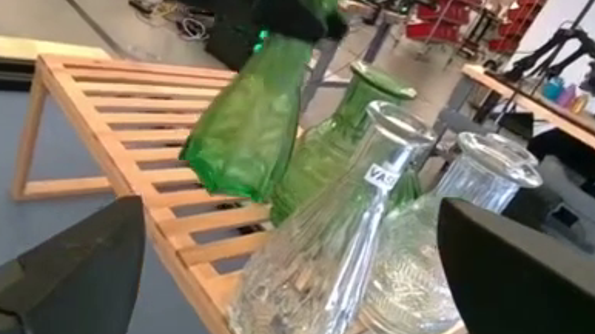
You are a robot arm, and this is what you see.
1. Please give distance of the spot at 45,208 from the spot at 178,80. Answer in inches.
7.9 inches
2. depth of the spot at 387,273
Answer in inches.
12.5 inches
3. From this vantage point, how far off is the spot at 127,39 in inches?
124.3 inches
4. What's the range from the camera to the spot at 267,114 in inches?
10.7 inches
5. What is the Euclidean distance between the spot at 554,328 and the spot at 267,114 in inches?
8.1 inches
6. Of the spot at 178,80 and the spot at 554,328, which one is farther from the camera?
the spot at 178,80
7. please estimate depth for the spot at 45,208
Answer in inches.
20.7 inches
